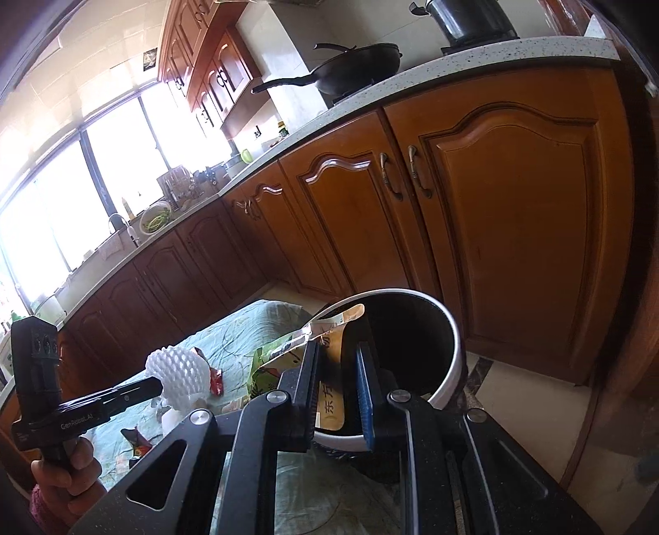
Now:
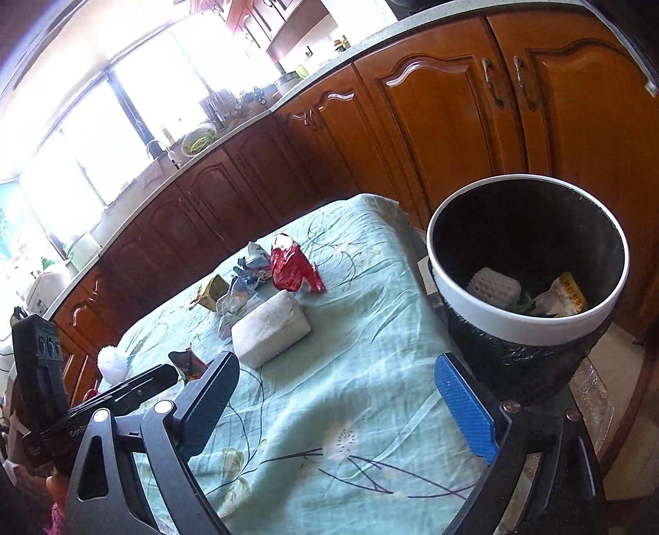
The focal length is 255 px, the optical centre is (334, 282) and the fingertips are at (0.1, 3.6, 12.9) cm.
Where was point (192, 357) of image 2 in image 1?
[138, 434]
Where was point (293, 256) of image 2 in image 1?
[199, 369]
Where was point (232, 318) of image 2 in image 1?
[163, 409]
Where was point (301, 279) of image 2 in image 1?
[206, 385]
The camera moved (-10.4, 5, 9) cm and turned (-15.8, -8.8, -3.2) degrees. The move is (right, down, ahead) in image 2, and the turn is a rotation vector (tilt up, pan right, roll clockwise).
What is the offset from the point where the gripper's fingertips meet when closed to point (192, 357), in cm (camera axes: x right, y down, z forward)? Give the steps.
Same point in image 1: (138, 434)
Lens distortion: too large to triangulate
Estimated depth ~ 25.1 cm
Right of the camera ~ -16.4 cm
Down from the camera ~ 8.7 cm
From the fingertips = (right, down, depth) - fingertips = (-16.4, 8.7, 25.1) - (0.1, 3.6, 12.9) = (-16.5, 5.1, 12.2) cm
Would the fingertips close on that exact spot? no
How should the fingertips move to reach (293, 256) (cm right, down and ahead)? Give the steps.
Same point in image 1: (199, 369)
Lens distortion: too large to triangulate
Estimated depth ~ 25.8 cm
Right of the camera = (x - centre x) * depth / focal length = (293 - 334) * 25.8 / 255 = -4.1 cm
Down from the camera = (y - centre y) * depth / focal length = (256 - 282) * 25.8 / 255 = -2.6 cm
From the fingertips = (right, down, depth) - fingertips = (-4.1, -2.6, 25.8) - (0.1, 3.6, 12.9) = (-4.2, -6.2, 12.9) cm
Would the fingertips close on that exact spot? no
